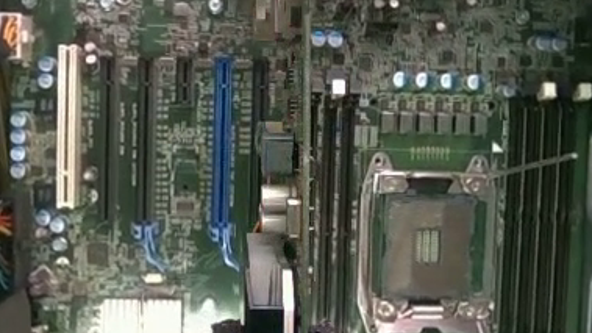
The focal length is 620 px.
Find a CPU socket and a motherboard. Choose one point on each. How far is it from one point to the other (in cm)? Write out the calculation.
CPU socket: at (425, 222), depth ~ 34.3 cm
Motherboard: at (391, 124), depth ~ 33.6 cm
Offset in the image plane ~ 5.8 cm
Depth offset = 34.3 - 33.6 = 0.7 cm
Straight-line distance = sqrt(offset in the image plane**2 + depth offset**2) = sqrt(5.8**2 + 0.7**2) = 5.8 cm
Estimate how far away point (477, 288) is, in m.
0.345
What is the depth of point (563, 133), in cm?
34.0
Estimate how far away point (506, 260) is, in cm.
34.4
